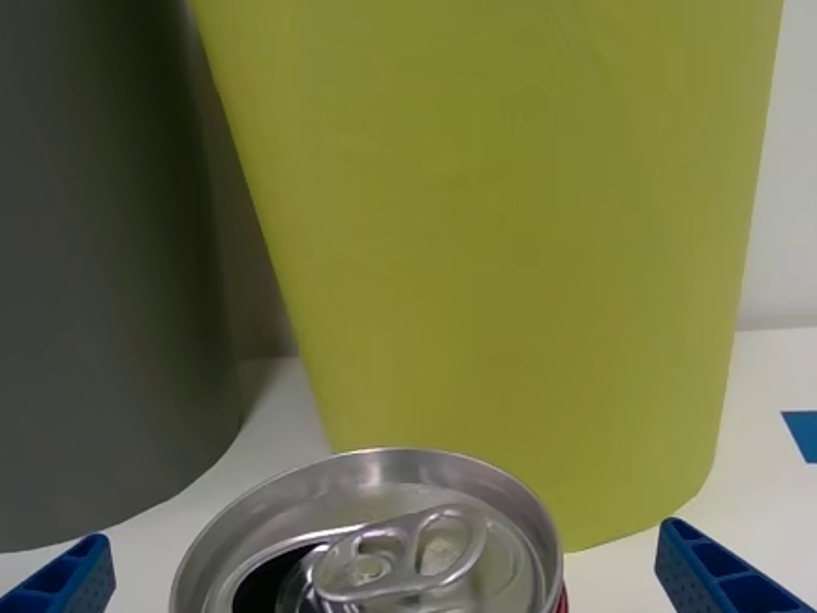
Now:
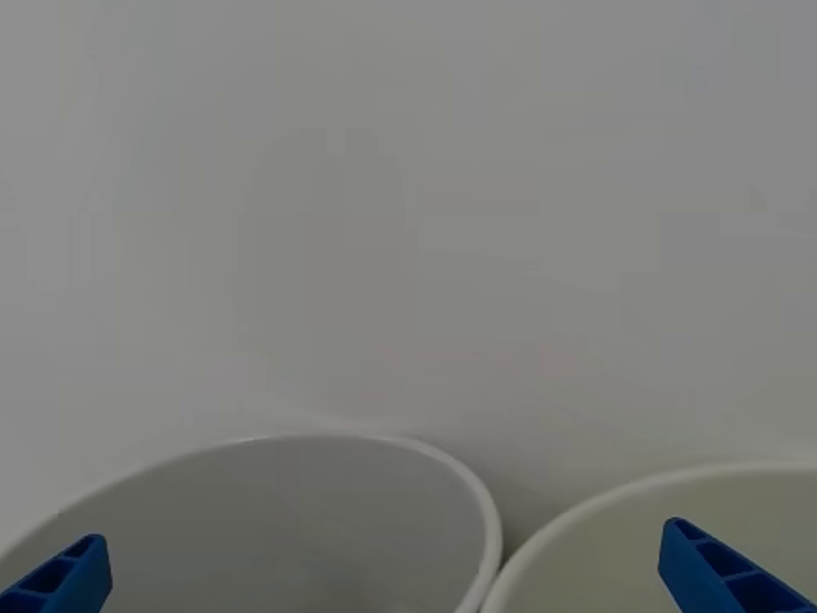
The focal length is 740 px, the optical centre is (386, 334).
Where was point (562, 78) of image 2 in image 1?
out of view
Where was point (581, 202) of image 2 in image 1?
out of view
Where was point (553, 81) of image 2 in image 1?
out of view
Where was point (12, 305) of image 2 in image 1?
out of view
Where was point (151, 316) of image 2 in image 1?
out of view
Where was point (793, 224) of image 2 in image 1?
out of view
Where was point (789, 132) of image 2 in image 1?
out of view
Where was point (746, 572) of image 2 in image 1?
on the gripper
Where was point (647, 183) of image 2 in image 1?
out of view
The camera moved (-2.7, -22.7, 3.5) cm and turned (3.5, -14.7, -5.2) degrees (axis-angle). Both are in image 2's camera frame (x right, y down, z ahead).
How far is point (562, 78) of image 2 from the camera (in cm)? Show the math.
Same point in image 1: out of view, so can't triangulate
Depth by eye ≈ 26.8 cm
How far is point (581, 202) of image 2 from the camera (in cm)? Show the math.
Same point in image 1: out of view, so can't triangulate
Depth by eye ≈ 27.6 cm
